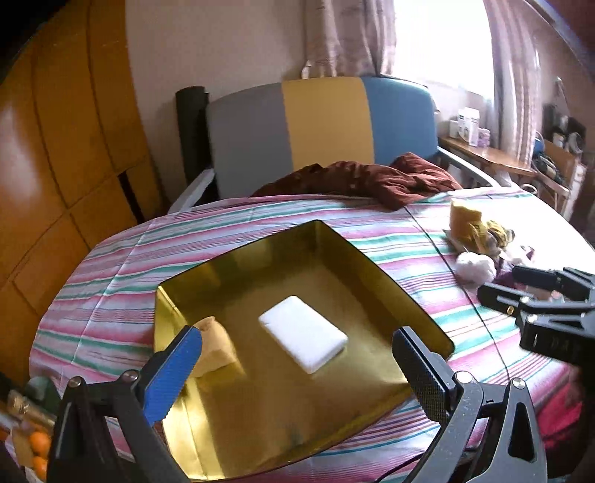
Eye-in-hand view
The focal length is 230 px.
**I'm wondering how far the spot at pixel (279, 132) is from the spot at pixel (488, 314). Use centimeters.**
Looks like 97.8cm.

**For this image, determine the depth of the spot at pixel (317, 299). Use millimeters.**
About 301mm from the camera.

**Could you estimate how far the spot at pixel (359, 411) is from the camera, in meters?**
The depth is 0.183m.

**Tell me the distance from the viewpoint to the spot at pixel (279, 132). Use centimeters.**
The depth is 88.7cm.

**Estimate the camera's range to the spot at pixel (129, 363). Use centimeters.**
About 24.4cm.

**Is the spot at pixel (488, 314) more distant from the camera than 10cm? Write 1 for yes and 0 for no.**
1

